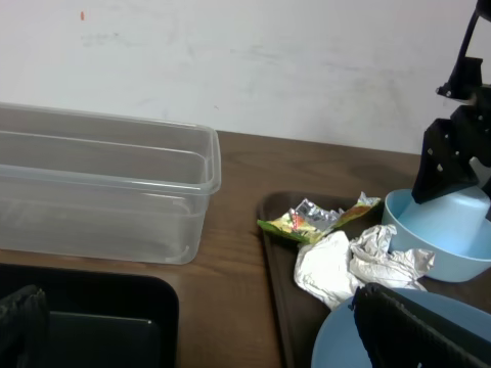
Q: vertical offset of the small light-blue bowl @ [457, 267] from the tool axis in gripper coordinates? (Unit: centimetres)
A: down: 14.1 centimeters
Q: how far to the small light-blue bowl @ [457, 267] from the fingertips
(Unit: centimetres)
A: 34.1 centimeters
